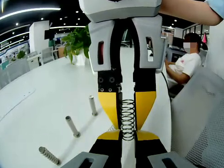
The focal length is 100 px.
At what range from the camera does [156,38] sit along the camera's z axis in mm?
81

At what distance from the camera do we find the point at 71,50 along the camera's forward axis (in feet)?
2.022

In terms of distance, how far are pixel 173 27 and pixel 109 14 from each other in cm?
583.6

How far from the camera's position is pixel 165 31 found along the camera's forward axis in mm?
4136

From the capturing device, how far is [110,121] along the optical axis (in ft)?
0.743

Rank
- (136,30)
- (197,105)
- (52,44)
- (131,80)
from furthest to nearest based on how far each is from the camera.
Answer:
(52,44)
(131,80)
(197,105)
(136,30)

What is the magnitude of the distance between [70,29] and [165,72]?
6.331 metres

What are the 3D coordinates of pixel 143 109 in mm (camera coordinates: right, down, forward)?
(31, 26, 90)

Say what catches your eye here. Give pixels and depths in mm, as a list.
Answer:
- spring (127, 116): 105 mm

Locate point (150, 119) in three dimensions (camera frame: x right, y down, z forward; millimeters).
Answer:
(98, 92, 220)

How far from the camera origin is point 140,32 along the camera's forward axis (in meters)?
0.085

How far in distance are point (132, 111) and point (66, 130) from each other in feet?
0.611

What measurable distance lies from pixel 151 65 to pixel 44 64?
1152 mm

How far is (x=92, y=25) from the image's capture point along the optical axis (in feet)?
0.320

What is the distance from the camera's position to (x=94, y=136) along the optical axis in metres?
0.188

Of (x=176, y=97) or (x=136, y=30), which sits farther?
(x=176, y=97)

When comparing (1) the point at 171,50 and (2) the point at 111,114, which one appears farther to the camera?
(1) the point at 171,50

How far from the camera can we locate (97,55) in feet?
0.331
